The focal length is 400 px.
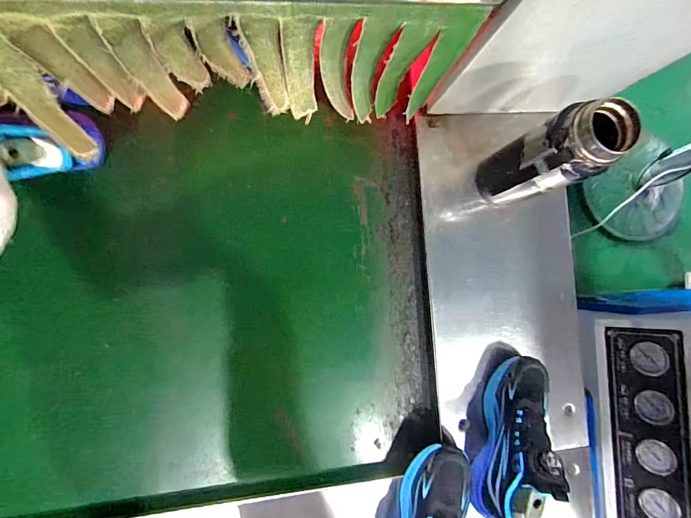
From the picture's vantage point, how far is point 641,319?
26.89 inches

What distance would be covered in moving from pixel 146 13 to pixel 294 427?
0.529m

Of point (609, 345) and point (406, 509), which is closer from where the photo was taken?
point (406, 509)

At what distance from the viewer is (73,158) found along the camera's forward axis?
468 mm

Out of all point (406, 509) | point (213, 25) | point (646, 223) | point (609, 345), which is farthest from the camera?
point (646, 223)

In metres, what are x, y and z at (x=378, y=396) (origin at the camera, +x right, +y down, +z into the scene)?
(0.050, 0.209, 0.613)

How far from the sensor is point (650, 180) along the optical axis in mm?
1254

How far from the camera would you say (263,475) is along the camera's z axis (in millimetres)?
574

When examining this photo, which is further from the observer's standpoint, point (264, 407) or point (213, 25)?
point (264, 407)

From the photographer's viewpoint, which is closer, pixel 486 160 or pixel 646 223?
pixel 486 160

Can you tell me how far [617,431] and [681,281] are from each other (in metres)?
0.956

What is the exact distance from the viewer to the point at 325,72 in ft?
1.595

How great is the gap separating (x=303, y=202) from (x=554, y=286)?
415 mm

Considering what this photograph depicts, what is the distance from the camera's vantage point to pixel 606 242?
1450mm

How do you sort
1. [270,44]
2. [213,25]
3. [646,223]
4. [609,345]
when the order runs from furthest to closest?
[646,223] → [609,345] → [270,44] → [213,25]

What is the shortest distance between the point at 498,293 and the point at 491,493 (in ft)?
0.906

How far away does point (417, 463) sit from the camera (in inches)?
22.08

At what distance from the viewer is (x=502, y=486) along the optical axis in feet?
1.725

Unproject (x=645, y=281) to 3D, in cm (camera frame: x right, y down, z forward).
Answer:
(104.0, 7.9, 139.8)

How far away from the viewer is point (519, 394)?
55.8 cm

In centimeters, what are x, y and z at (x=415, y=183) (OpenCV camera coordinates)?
(10.8, -11.7, 62.5)

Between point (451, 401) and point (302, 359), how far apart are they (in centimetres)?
23.5

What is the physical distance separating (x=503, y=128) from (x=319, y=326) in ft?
1.388
